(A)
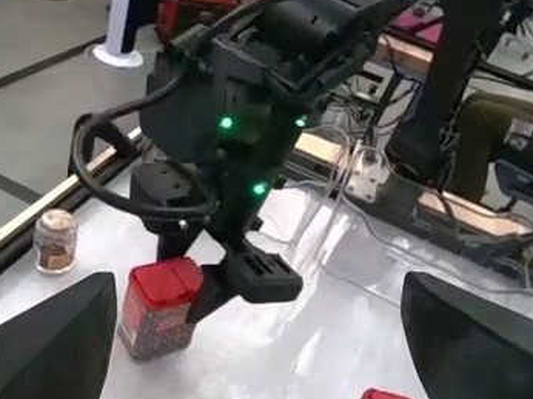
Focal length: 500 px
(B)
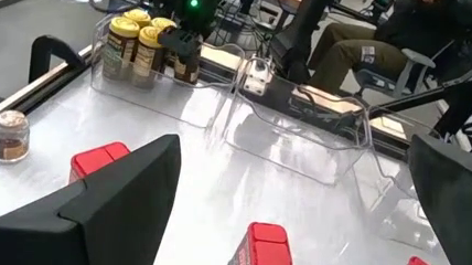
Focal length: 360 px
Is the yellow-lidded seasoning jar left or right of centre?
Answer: left
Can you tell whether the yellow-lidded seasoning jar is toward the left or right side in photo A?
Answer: left
